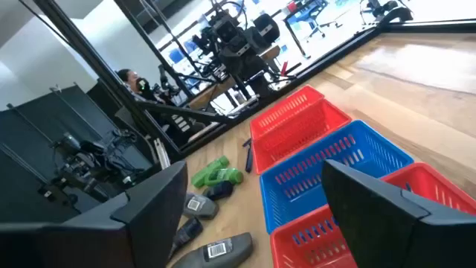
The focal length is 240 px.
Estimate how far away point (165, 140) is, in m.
0.788
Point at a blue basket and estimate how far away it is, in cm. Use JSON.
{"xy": [355, 146], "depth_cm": 31.9}
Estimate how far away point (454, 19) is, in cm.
46.7
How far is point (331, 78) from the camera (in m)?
0.626
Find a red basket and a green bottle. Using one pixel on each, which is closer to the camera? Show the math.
Red basket: pixel (303, 118), depth ≈ 43.3 cm
Green bottle: pixel (220, 163), depth ≈ 56.4 cm
Comparison: 43.3 < 56.4
Closer: red basket
